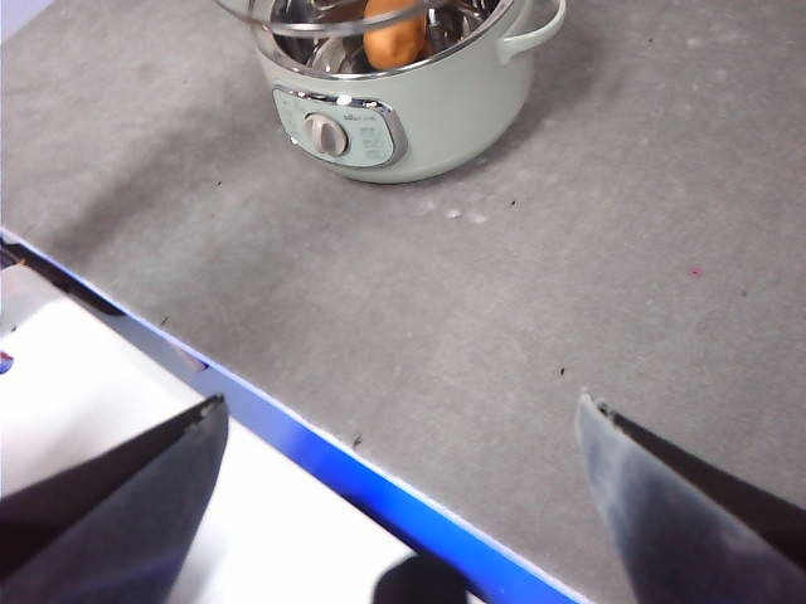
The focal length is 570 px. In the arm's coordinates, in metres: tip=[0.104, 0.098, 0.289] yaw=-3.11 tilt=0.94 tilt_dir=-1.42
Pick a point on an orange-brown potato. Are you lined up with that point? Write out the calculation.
Orange-brown potato: at (393, 47)
Spot straight below the gripper: (477, 566)
Gap right in the picture ≈ -0.044 m
Gap up in the picture ≈ 0.403 m
Picture right, in the arm's axes = (cos(yaw), sin(yaw)) = (cos(-3.11), sin(-3.11)) = (-1.000, -0.032)
Picture up, in the arm's axes = (-sin(yaw), cos(yaw)) = (0.032, -1.000)
Move = gap right × picture right + gap up × picture up = -0.044 × (-1.000, -0.032) + 0.403 × (0.032, -1.000) = (0.057, -0.402) m
Target = tip + move = (0.104, 0.098) + (0.057, -0.402) = (0.161, -0.304) m
Length of the move = √(0.057² + (-0.402)²) = 0.406 m
Lined up (within 0.02 m)? 0.406 ≥ 0.02, so no
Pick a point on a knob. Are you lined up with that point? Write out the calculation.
Knob: at (329, 137)
Spot straight below the gripper: (477, 566)
Gap right in the picture ≈ -0.097 m
Gap up in the picture ≈ 0.310 m
Picture right, in the arm's axes = (cos(yaw), sin(yaw)) = (cos(-3.11), sin(-3.11)) = (-1.000, -0.032)
Picture up, in the arm's axes = (-sin(yaw), cos(yaw)) = (0.032, -1.000)
Move = gap right × picture right + gap up × picture up = -0.097 × (-1.000, -0.032) + 0.310 × (0.032, -1.000) = (0.107, -0.307) m
Target = tip + move = (0.104, 0.098) + (0.107, -0.307) = (0.211, -0.209) m
Length of the move = √(0.107² + (-0.307)²) = 0.325 m
Lined up (within 0.02 m)? 0.325 ≥ 0.02, so no
